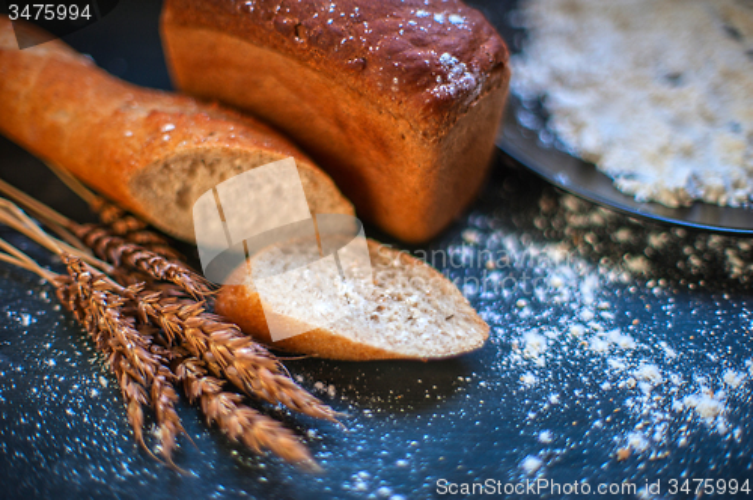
the wheat ear seen at (240, 416) vs point (633, 244) closest	The wheat ear seen at (240, 416)
point (723, 314) range from camera	0.317 meters
shallower of point (539, 193) and point (576, 333)	Point (576, 333)
spatial distance the wheat ear seen at (240, 416) to point (633, 244)	0.229 meters
